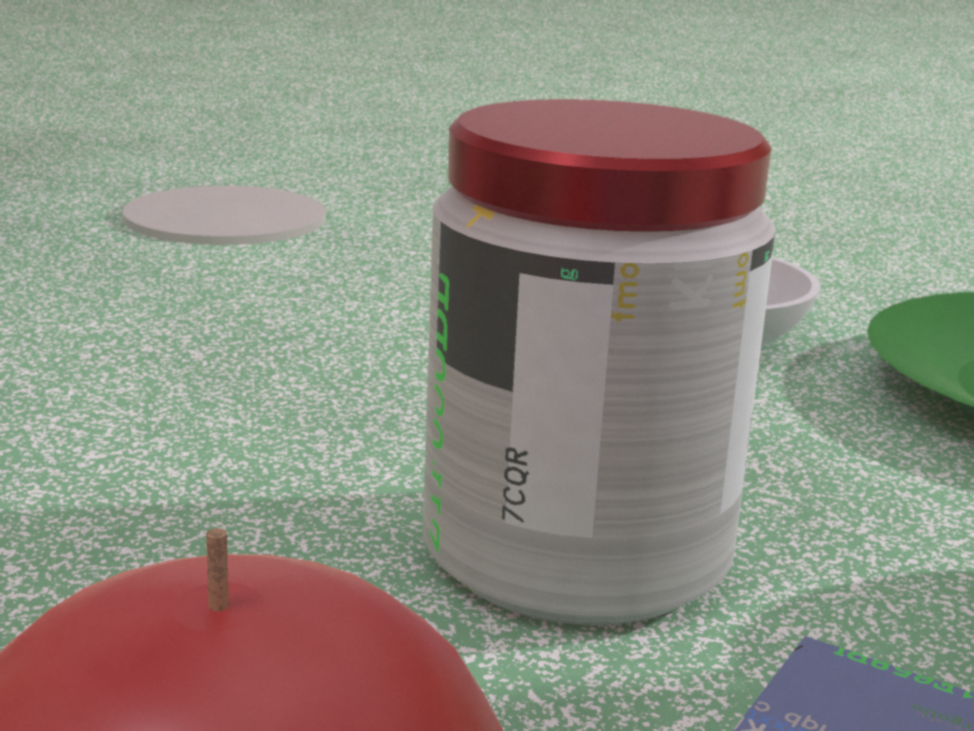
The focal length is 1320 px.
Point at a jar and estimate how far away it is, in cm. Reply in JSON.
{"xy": [594, 354], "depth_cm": 27.1}
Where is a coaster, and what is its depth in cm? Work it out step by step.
Pixel: (224, 215)
Opposite edges: (123, 215), (325, 215)
Apparent span = 325 - 123 = 202 px
True span ≈ 9.1 cm
Distance from the camera = focal length × true span / apparent span = 1320 × 9.1 / 202 = 59.5 cm
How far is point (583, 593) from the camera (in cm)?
29.1
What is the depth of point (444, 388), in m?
0.296
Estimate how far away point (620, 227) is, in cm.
26.6
